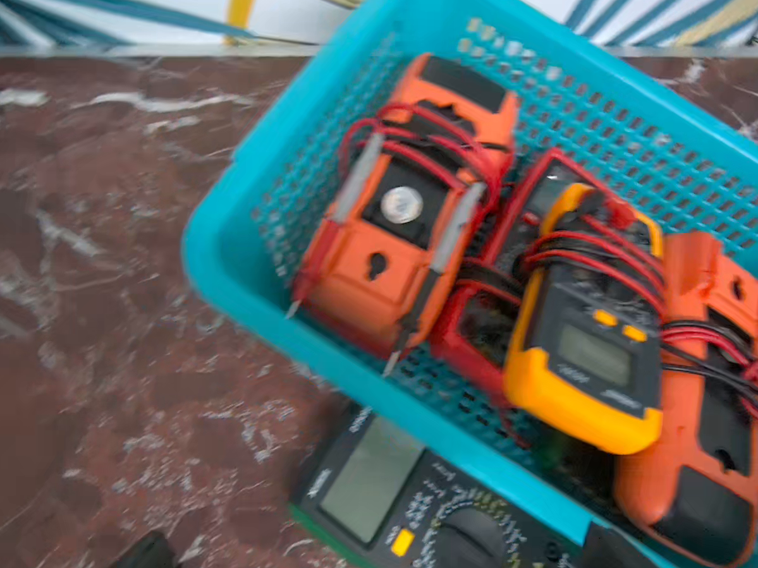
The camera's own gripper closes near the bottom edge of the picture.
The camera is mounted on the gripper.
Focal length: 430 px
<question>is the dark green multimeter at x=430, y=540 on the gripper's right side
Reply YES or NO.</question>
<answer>YES</answer>
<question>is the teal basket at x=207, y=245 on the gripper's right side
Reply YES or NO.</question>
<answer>NO</answer>
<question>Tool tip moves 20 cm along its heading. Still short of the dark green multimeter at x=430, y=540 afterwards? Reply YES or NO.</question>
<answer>NO</answer>
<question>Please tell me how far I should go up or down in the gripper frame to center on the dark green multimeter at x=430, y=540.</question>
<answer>Shift 13.5 cm down.</answer>
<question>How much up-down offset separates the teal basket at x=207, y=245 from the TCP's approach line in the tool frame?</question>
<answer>Move 2.4 cm up.</answer>
